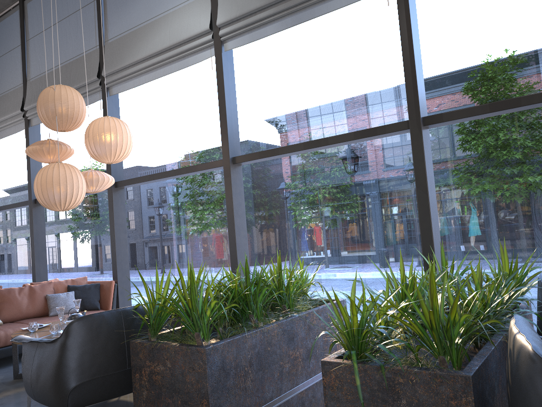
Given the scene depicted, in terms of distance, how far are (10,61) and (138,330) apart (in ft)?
21.6

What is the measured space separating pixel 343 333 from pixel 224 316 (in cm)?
115

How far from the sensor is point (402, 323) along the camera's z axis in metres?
2.24

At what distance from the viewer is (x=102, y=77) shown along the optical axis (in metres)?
6.36

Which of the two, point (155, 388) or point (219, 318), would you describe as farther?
point (219, 318)

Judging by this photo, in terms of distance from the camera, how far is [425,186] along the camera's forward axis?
3.82 meters

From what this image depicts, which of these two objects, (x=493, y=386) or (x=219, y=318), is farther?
(x=219, y=318)

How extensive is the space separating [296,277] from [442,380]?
2378mm

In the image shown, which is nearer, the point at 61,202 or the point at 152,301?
the point at 152,301

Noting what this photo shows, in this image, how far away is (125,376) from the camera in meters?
3.23

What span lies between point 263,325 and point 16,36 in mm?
7146

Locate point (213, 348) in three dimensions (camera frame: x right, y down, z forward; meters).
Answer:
(-0.35, 0.86, 2.80)

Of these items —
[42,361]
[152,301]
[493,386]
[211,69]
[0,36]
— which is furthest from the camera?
[0,36]

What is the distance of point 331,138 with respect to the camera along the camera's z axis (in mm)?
4388

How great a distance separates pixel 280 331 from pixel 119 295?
3.47 meters

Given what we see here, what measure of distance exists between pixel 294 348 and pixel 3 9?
790 centimetres

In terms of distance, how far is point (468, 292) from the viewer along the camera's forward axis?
2742 millimetres

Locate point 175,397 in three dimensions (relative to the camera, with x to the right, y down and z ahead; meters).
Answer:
(-0.59, 1.19, 2.89)

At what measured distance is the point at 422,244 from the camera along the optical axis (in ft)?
12.6

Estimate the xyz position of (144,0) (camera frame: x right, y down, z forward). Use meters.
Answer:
(-1.59, -2.55, 5.91)

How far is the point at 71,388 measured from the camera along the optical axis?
9.87ft

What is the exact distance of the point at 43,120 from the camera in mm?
4698

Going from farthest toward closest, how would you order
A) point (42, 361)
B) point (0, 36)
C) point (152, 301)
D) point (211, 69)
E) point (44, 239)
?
point (0, 36) > point (44, 239) > point (211, 69) > point (42, 361) > point (152, 301)
